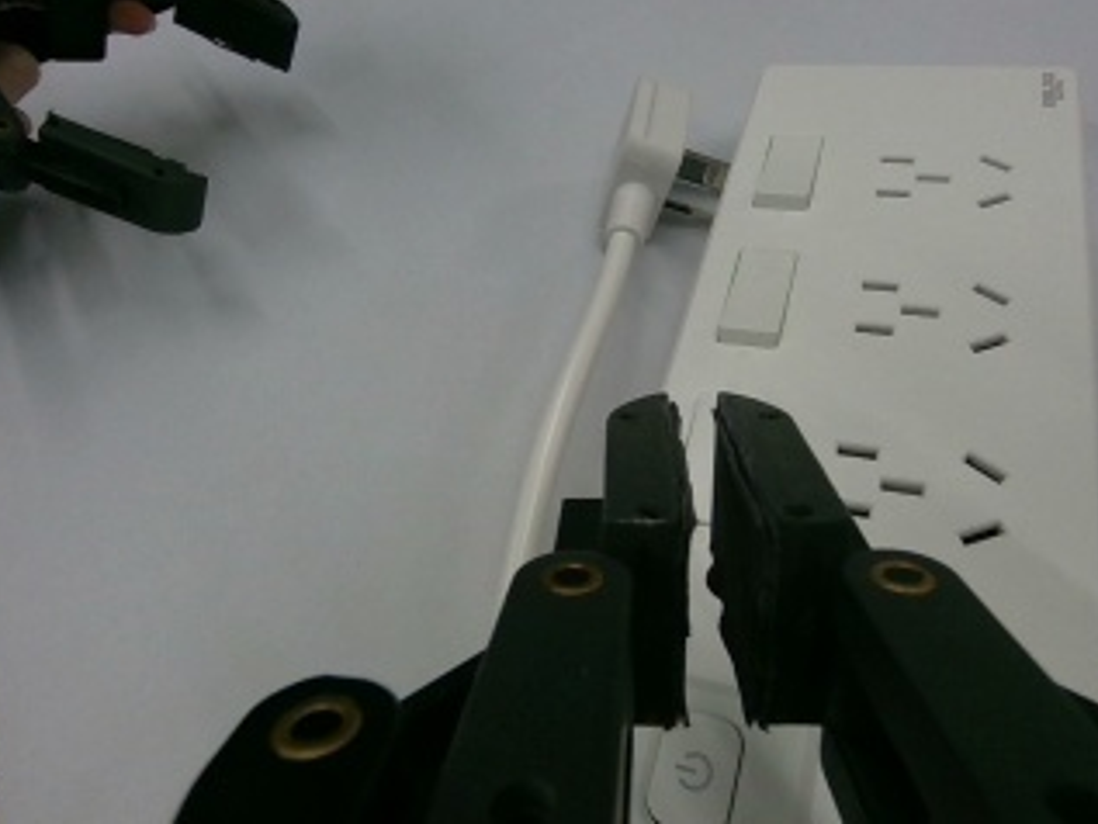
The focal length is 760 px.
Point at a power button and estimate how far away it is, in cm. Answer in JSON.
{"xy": [694, 763], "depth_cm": 11.9}
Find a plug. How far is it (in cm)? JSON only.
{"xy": [652, 140], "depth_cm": 20.0}
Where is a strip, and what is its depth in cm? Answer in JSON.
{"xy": [933, 306], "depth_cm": 16.4}
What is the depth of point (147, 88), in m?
0.34
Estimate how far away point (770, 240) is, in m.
0.18
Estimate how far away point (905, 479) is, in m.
0.14
